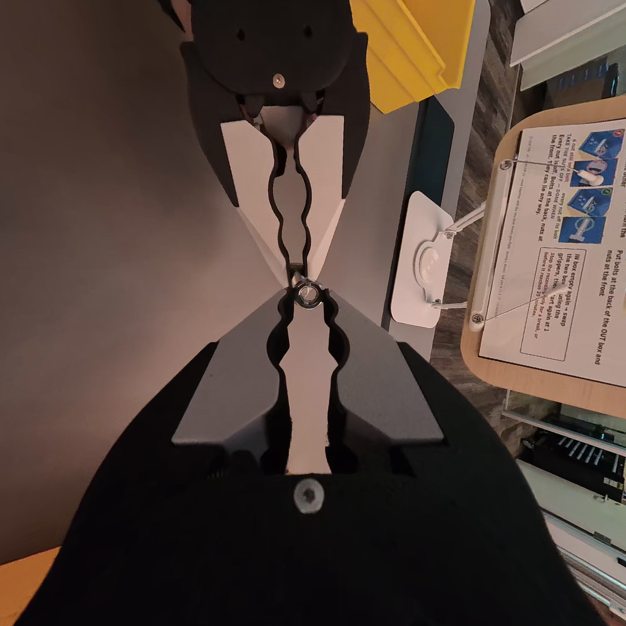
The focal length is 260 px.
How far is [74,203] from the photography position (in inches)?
7.63

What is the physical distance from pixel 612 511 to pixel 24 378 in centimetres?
505.0

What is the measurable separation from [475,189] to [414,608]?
2750 mm

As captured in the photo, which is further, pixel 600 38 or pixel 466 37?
pixel 600 38

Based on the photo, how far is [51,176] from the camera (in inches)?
7.29

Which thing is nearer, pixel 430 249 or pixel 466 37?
pixel 466 37

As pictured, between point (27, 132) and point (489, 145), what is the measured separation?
3.006 m

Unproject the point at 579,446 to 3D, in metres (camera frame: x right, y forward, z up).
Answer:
(3.884, 3.827, -1.941)

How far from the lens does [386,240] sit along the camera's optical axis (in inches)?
16.43

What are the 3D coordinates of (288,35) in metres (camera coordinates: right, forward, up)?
(-0.011, 0.119, 0.126)

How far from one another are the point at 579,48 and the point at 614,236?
11.468 feet

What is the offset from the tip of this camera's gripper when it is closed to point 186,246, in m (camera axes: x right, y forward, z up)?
(-0.115, 0.090, 0.047)

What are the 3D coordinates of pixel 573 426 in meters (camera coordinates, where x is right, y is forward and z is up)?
(4.392, 4.425, -1.909)

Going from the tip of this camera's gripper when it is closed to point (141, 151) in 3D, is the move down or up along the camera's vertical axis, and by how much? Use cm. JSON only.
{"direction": "up", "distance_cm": 11.7}

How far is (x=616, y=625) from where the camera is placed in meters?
1.630

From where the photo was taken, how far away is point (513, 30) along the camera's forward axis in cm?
233.0

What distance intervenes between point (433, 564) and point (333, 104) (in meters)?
0.174

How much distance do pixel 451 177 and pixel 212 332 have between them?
531 mm

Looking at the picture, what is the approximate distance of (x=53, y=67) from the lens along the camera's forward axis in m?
0.180

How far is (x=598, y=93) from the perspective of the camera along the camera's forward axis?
231.2 cm

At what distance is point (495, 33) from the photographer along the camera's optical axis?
211.2 cm

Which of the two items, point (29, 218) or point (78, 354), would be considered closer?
point (29, 218)

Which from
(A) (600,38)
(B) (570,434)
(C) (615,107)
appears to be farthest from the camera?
(B) (570,434)

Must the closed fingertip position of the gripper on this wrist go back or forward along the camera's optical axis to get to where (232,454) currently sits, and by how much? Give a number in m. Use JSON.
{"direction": "back", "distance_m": 0.092}

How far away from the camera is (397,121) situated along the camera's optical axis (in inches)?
15.76

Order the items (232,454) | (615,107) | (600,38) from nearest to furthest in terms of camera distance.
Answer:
(232,454), (615,107), (600,38)

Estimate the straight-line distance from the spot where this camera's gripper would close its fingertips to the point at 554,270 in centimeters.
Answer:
31.6
